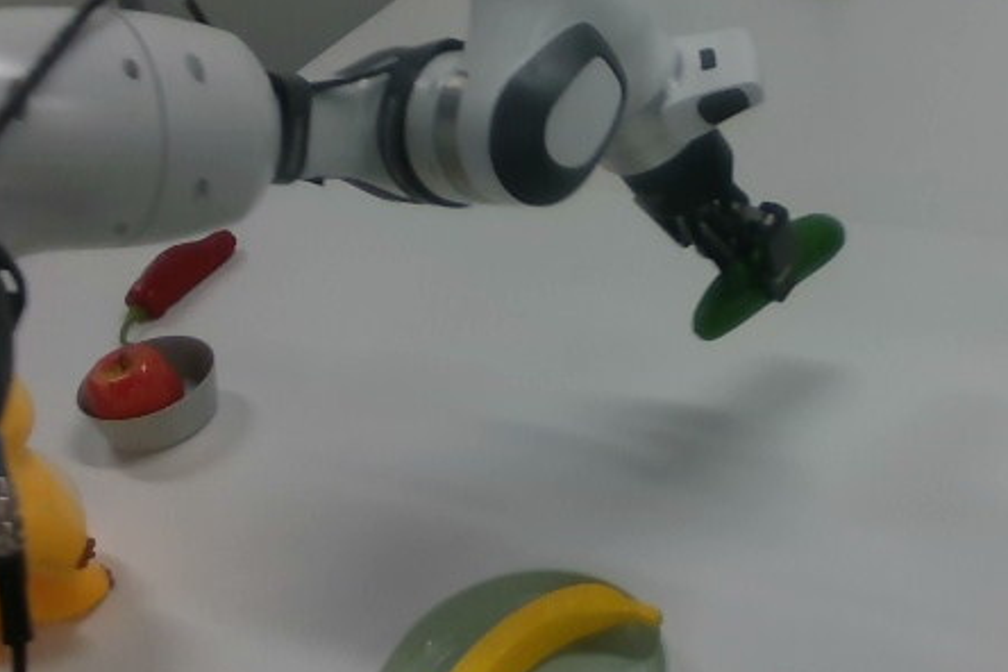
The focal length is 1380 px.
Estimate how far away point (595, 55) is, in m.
0.806
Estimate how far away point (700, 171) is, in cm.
92.3
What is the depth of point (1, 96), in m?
0.554
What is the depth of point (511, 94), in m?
0.779
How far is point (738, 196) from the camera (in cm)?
95.2
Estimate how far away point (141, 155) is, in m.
0.594
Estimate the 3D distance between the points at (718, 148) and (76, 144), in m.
0.463
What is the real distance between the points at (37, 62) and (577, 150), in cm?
31.8
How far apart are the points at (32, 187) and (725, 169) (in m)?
0.485
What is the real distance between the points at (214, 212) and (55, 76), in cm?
9.7
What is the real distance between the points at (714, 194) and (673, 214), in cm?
3.1
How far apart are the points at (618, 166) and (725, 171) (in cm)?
7.9
